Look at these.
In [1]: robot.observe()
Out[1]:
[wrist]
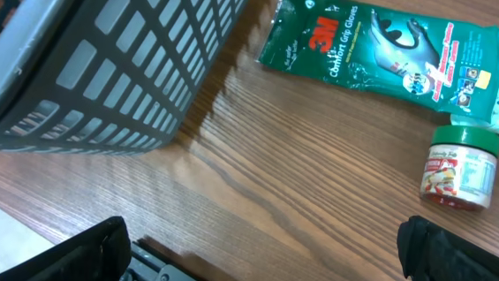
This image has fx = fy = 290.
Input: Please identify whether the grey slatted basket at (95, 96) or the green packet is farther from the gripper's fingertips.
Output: the green packet
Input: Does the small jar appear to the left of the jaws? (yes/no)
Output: no
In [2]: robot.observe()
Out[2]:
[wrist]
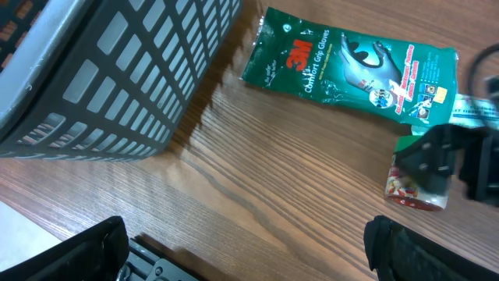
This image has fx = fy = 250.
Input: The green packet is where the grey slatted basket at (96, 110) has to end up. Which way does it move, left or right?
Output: right
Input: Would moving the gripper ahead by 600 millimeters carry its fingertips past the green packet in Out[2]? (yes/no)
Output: yes
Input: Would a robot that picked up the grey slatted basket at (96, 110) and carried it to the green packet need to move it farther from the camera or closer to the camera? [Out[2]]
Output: farther
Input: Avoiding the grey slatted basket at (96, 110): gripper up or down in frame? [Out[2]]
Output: down
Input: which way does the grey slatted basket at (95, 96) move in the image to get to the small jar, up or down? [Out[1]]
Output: down
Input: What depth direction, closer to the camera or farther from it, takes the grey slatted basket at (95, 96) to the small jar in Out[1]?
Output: farther
